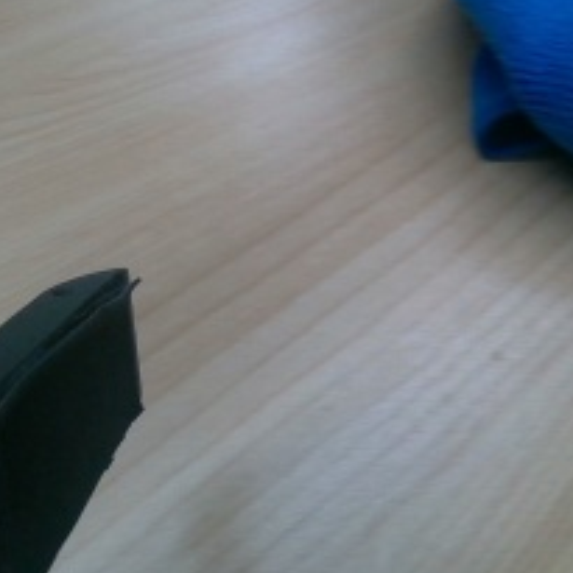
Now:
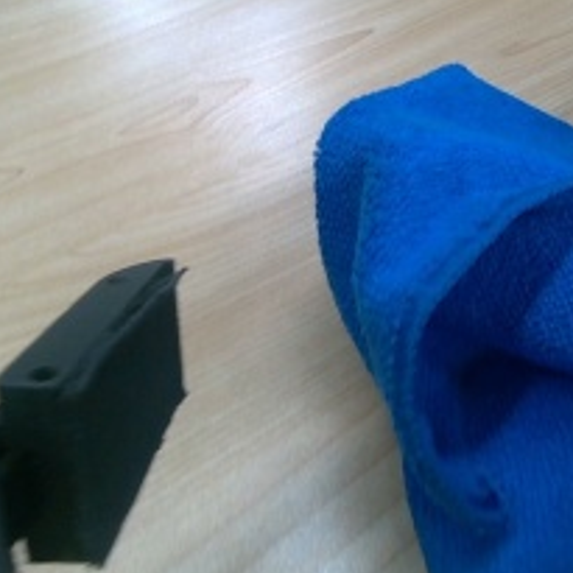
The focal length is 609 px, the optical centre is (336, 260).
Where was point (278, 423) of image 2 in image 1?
[308, 167]
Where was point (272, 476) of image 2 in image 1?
[306, 202]
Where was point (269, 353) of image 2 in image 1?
[297, 119]
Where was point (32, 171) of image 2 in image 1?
out of view
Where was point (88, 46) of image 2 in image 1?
out of view
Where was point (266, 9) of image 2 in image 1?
out of view
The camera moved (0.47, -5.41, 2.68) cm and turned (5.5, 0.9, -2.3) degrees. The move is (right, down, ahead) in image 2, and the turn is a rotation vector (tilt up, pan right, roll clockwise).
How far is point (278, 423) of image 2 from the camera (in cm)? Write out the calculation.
In image 1: (308, 167)
Lens distortion: small
With the camera's turn undone = (308, 167) rotated by (-5.5, -0.9, 2.3) degrees = (301, 225)
Disparity in y = 225 − 423 = -198 px
Pixels from centre = 225 − 260 = -35 px
Depth = (focal length × move down − pixels from centre × move ahead) ÷ disparity = (609 × (-5.41) − (-35) × 2.68) ÷ (-198) = (-3294.69 − (-93.8)) ÷ (-198) = -3200.89 ÷ (-198) = 16.2 cm
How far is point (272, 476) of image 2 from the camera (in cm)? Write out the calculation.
In image 1: (306, 202)
Lens distortion: small
With the camera's turn undone = (306, 202) rotated by (-5.5, -0.9, 2.3) degrees = (298, 259)
Disparity in y = 259 − 476 = -217 px
Pixels from centre = 259 − 260 = -1 px
Depth = (focal length × move down − pixels from centre × move ahead) ÷ disparity = (609 × (-5.41) − (-1) × 2.68) ÷ (-217) = (-3294.69 − (-2.68)) ÷ (-217) = -3292.01 ÷ (-217) = 15.2 cm
